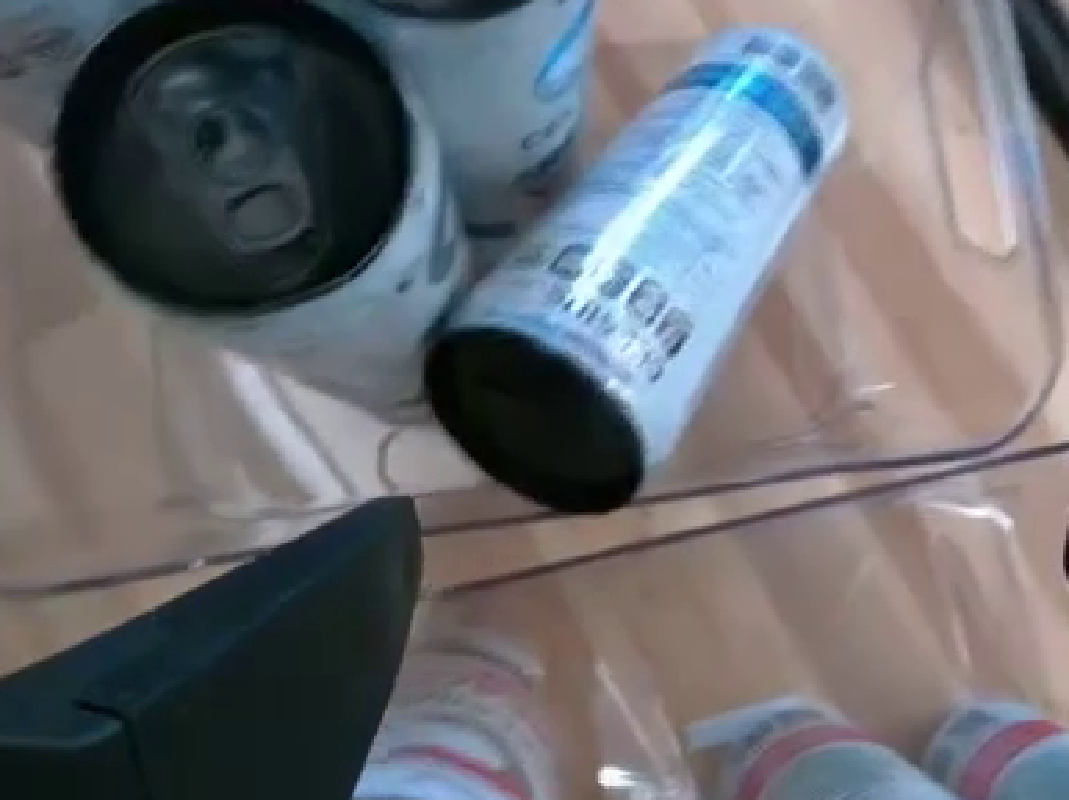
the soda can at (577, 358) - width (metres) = 0.052
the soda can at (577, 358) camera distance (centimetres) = 18.0
